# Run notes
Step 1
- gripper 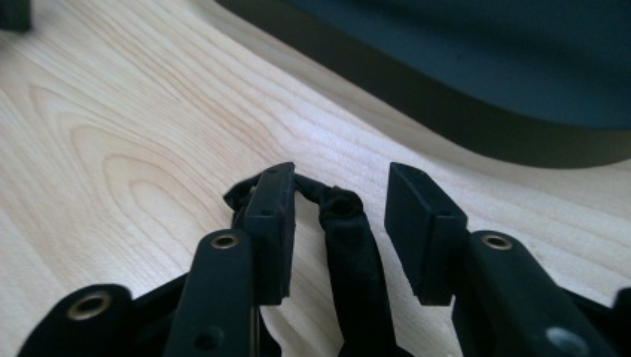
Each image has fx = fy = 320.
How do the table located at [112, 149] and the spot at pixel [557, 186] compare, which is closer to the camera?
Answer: The spot at pixel [557, 186].
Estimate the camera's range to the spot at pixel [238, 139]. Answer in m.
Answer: About 0.151 meters.
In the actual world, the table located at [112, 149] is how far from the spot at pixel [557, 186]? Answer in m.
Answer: About 0.196 meters.
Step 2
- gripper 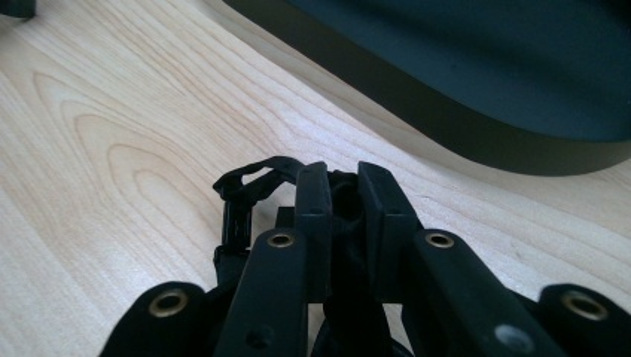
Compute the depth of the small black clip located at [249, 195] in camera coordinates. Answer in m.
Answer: About 0.119 meters.
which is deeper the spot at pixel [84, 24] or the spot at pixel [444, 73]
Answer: The spot at pixel [84, 24].
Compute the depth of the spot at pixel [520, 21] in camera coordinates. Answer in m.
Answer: About 0.180 meters.
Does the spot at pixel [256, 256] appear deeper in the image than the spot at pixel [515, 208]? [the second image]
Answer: No.
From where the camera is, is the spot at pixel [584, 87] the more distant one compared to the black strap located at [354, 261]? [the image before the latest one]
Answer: Yes.
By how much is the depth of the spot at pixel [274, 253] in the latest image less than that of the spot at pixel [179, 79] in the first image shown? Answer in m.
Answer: 0.103 meters.
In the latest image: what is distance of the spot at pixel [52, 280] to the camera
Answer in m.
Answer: About 0.129 meters.
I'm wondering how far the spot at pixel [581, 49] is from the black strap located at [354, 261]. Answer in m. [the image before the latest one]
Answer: About 0.158 meters.
